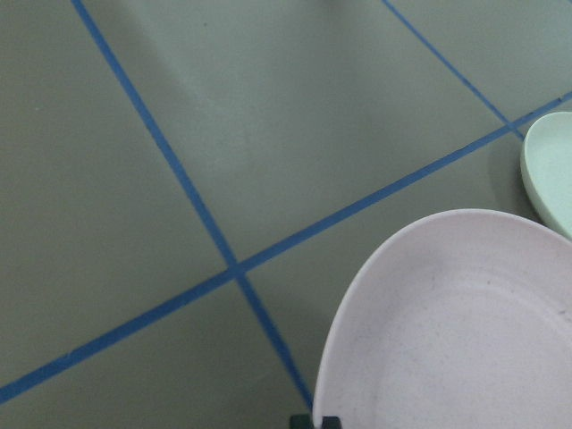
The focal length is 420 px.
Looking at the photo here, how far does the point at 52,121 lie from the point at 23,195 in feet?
0.26

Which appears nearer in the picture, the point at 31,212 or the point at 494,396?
the point at 494,396

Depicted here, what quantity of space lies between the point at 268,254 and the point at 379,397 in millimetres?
183

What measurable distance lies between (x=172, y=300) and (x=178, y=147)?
14.9 centimetres

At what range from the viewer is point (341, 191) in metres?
0.41

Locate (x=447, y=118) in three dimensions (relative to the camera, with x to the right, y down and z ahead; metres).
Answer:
(0.191, -0.117, 0.493)

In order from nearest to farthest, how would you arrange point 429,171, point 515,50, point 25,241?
point 25,241 < point 429,171 < point 515,50

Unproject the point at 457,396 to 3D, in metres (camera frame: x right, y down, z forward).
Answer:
(0.088, 0.092, 0.214)

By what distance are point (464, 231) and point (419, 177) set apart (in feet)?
0.75

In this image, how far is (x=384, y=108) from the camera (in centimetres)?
47.9

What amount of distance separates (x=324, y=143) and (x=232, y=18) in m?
0.20

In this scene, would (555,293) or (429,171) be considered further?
(429,171)

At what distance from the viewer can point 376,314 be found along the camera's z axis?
0.21 m

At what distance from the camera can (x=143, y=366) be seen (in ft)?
1.00

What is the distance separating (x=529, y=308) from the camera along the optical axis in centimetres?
23.9

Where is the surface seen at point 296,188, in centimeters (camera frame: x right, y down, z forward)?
(1.0, -2.8, 40.4)

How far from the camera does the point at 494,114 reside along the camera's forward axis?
513mm

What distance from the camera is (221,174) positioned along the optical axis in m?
0.39

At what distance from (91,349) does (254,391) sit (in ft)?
0.40

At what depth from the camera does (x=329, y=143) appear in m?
0.44

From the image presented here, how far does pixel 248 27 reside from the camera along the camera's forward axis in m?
0.49

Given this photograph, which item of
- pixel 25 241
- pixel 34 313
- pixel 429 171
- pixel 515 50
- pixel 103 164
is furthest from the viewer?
pixel 515 50

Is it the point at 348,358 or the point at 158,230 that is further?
the point at 158,230
